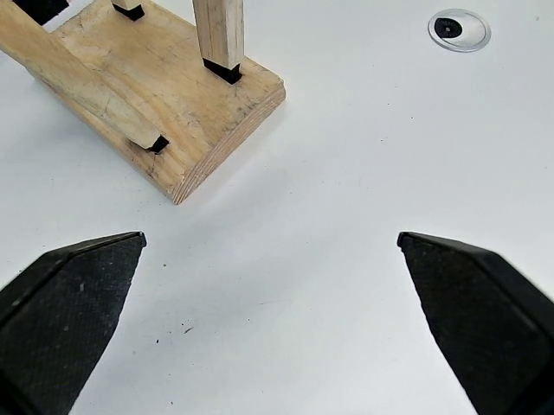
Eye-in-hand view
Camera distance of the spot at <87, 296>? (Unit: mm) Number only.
75
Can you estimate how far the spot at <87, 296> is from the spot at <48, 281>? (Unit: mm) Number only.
12
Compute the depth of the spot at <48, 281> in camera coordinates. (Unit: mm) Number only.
65
